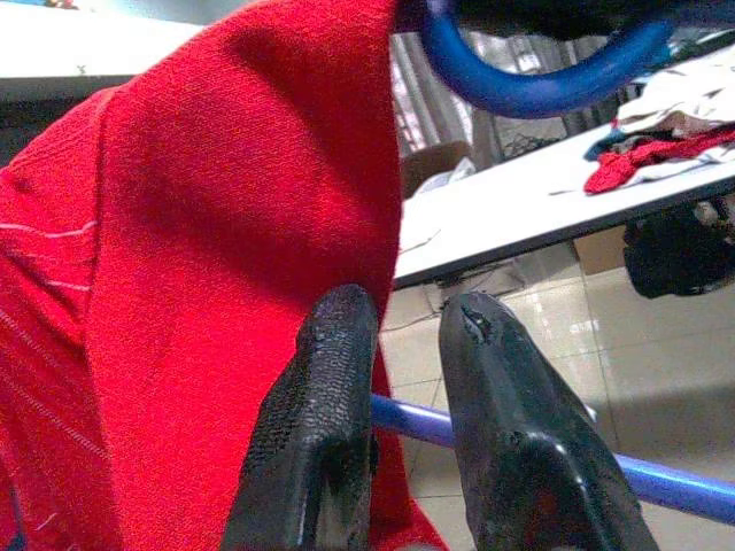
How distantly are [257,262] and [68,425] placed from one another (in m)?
0.082

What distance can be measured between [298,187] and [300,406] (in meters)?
0.055

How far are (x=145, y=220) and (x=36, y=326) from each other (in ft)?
0.163

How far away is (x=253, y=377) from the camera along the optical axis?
0.350 feet

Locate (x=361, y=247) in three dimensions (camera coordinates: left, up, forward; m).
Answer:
(0.002, 0.006, 0.101)

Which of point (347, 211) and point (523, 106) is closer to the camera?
point (523, 106)

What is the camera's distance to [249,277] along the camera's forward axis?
109 millimetres

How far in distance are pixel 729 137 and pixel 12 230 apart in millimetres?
763

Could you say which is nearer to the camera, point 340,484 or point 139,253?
point 340,484

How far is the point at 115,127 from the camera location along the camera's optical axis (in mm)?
106

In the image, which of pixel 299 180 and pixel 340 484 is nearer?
pixel 340 484

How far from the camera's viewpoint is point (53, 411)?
0.442 feet

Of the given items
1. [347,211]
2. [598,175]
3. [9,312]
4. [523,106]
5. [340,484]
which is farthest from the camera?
[598,175]

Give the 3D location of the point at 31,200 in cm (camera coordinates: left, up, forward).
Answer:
(9.1, 2.0, 12.4)

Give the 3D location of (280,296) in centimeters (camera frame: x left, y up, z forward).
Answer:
(2.1, -0.5, 10.9)

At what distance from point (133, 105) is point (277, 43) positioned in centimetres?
3.8

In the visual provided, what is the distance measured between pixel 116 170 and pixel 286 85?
0.150 ft

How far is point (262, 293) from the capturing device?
0.359 ft

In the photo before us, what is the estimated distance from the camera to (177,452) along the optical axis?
10.3 cm

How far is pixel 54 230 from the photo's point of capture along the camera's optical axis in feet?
0.393

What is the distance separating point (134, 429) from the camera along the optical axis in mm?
105

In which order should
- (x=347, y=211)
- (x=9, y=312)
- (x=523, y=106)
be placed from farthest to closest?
(x=9, y=312) → (x=347, y=211) → (x=523, y=106)

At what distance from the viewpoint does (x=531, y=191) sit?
0.845m
